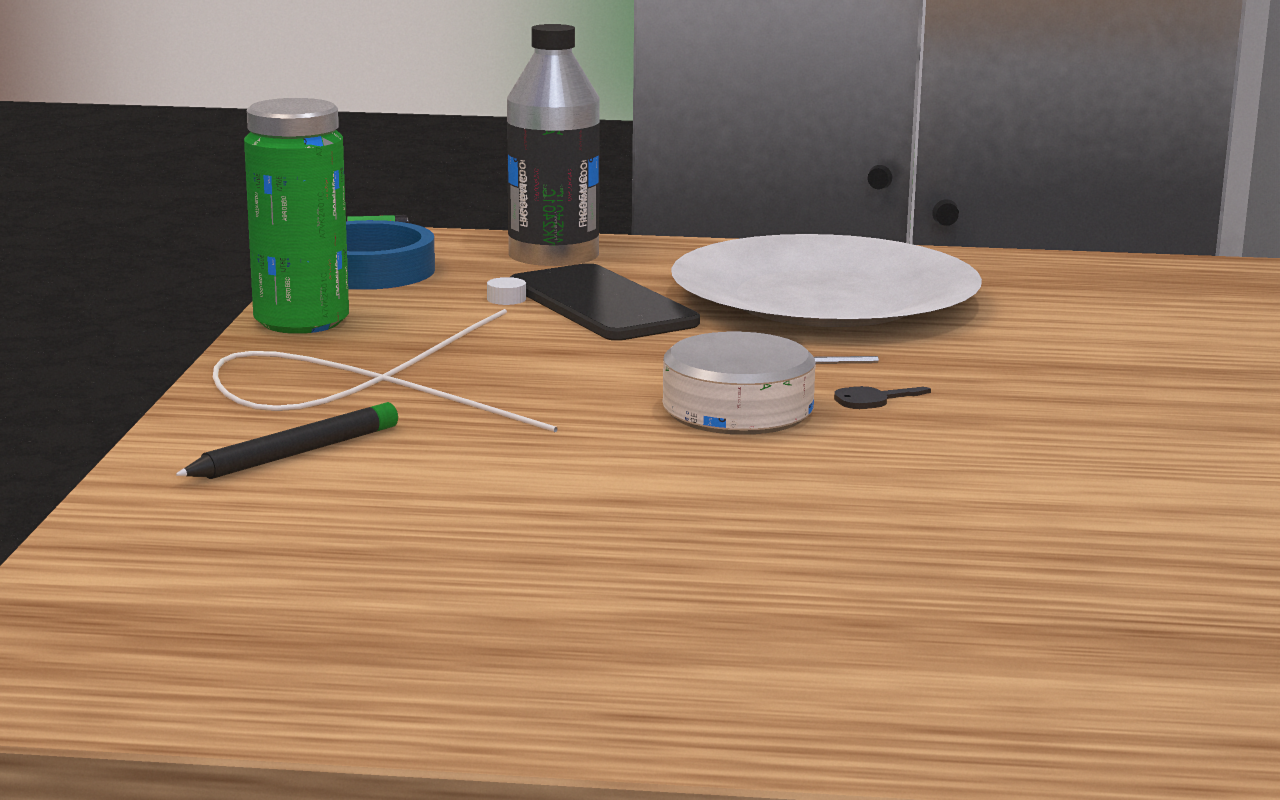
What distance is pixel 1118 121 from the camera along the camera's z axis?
216.6 cm

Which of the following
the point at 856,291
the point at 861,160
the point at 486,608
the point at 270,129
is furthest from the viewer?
the point at 861,160

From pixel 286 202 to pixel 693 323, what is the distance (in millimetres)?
265

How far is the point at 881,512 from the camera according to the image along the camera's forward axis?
3.405 ft

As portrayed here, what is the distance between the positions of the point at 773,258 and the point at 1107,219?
0.86 meters

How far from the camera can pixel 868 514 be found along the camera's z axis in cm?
103.5

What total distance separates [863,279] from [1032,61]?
0.80m

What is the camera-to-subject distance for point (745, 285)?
55.27 inches

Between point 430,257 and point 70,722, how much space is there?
650 mm

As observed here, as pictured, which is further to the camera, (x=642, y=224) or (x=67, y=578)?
(x=642, y=224)

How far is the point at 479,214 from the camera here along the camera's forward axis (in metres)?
4.84

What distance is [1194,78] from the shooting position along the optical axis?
215.7 centimetres

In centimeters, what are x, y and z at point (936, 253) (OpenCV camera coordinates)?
(20.4, -10.1, 143.5)

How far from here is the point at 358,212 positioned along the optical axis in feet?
15.89

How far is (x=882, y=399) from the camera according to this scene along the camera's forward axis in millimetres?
1188

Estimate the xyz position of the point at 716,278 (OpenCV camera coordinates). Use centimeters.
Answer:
(5.1, -8.2, 139.8)

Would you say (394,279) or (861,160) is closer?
(394,279)
